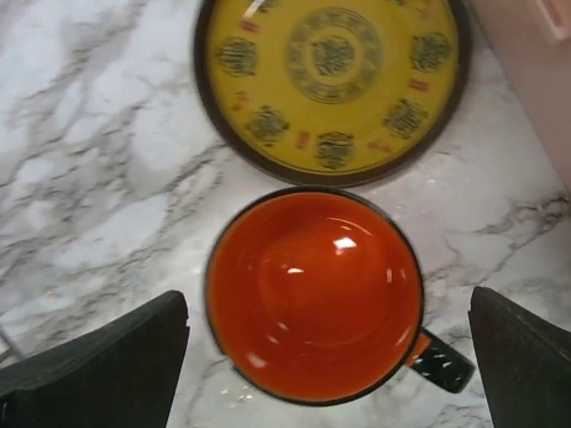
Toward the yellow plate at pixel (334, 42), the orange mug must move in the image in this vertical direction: up.
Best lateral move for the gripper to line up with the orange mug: left.
